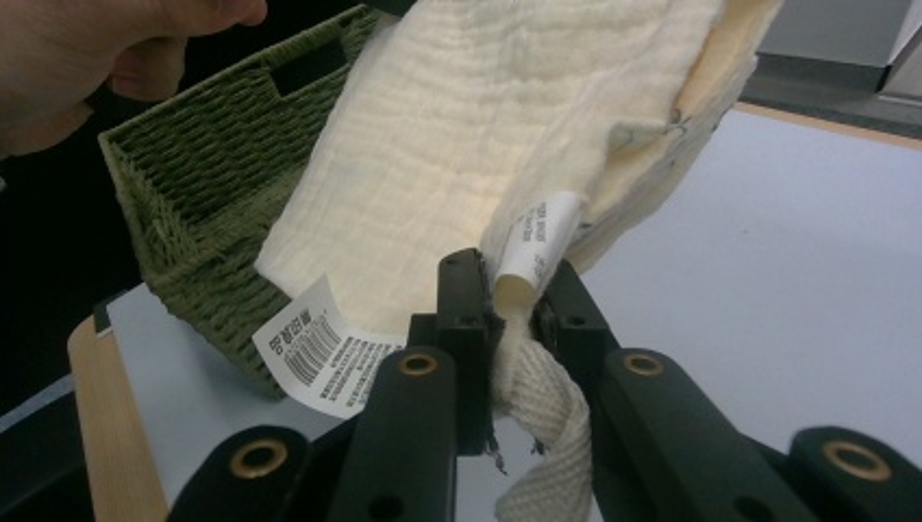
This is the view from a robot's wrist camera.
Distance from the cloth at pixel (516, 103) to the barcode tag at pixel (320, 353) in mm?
97
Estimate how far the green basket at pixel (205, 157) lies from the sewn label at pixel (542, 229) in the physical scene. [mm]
440
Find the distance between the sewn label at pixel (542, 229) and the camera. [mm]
95
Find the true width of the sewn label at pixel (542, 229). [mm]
12
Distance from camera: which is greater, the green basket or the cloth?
green basket
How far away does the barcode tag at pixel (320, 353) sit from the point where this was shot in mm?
138
